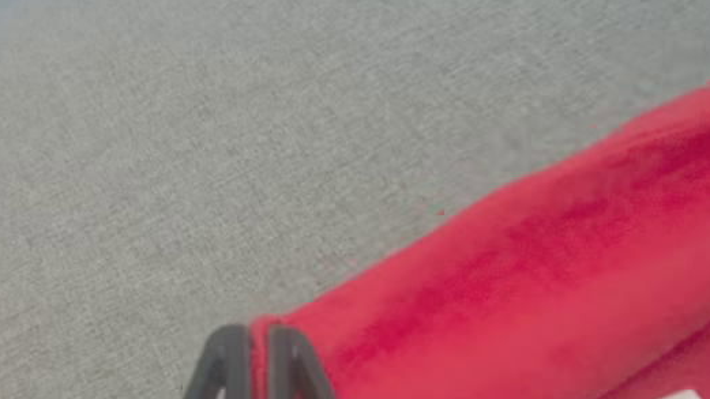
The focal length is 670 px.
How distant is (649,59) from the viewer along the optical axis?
21.7cm

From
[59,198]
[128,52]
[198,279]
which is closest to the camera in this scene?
[198,279]

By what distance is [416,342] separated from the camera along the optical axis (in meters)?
0.14

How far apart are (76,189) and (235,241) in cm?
6.5

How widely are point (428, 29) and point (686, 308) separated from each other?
0.423 ft

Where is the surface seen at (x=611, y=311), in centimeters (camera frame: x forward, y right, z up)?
(14.9, 5.4, -2.4)

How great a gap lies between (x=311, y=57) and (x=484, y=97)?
0.06 meters

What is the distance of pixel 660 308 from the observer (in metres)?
0.15

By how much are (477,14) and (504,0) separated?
11 millimetres

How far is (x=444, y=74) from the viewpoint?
8.82 inches

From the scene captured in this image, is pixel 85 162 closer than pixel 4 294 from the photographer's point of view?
No

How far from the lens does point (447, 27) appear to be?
0.24 m

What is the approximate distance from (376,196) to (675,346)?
0.08 m

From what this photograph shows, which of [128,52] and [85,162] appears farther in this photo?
[128,52]

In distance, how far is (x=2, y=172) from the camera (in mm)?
231

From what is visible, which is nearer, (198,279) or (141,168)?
(198,279)

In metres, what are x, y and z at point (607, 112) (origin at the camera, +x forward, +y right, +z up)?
(0.205, 0.071, 0.024)

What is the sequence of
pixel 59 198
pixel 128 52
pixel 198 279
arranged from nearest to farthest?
pixel 198 279 < pixel 59 198 < pixel 128 52

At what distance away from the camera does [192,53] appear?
10.08 inches

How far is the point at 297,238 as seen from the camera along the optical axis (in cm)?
19.1

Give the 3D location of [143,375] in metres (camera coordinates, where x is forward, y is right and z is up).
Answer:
(0.170, -0.056, -0.047)

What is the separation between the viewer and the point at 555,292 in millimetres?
151
